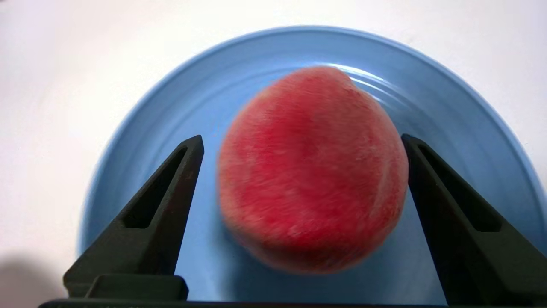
(1) Give me the depth of the spot at pixel column 161, row 161. Give it in millimeters. Answer in a sentence.
Solution: I'd estimate 160 millimeters.
(2) Identify whichever of the spot at pixel column 38, row 256 and the spot at pixel column 47, row 142 lies farther from the camera. Answer in a sentence.
Solution: That would be the spot at pixel column 47, row 142.
(3) Is the camera more than 39 millimeters away from the spot at pixel column 457, row 187? Answer yes or no.
Solution: yes
(4) Distance of the spot at pixel column 201, row 42 from the lens? Give it in millimeters. Tell me briefly.
Solution: Around 209 millimeters.
(5) Estimate the camera's range to the spot at pixel column 71, row 14. Give it in millimeters. Tell me briefly.
Solution: Depth: 232 millimeters.
